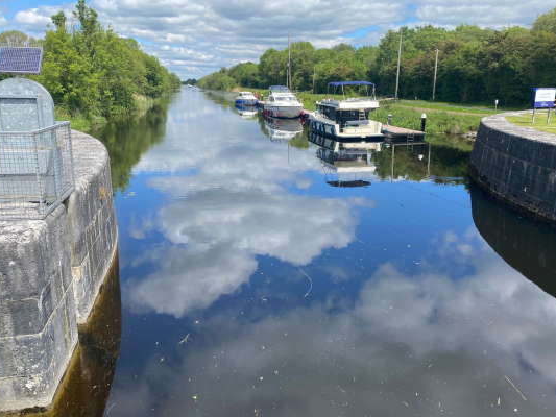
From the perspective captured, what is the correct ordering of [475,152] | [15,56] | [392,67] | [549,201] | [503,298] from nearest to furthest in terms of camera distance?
[15,56], [503,298], [549,201], [475,152], [392,67]

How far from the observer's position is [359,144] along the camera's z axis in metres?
35.1

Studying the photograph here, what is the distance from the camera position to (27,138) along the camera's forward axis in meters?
7.54

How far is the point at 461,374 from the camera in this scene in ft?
26.4

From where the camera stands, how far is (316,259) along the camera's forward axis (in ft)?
42.6

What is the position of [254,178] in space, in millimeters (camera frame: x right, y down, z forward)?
(-1140, -1417, 23015)

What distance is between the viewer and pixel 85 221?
9.25m

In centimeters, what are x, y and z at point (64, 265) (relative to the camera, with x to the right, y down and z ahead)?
(-340, 90, 772)

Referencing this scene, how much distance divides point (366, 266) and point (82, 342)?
6964mm

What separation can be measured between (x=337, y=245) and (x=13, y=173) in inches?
349

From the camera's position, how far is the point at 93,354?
27.7ft

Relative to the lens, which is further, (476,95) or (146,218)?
(476,95)

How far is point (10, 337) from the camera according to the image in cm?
636

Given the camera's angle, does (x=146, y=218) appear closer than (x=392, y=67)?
Yes

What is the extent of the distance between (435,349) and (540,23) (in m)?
59.6

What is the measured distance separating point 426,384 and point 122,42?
226 ft

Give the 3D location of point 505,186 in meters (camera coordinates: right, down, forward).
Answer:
(9.30, -0.92, 19.64)

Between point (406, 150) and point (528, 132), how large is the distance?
40.6 ft

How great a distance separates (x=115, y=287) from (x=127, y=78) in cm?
5268

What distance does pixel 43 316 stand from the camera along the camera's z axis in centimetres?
659

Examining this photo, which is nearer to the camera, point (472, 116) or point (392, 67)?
point (472, 116)

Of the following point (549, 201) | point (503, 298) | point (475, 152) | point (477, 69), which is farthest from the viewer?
point (477, 69)

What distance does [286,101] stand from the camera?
5368 centimetres
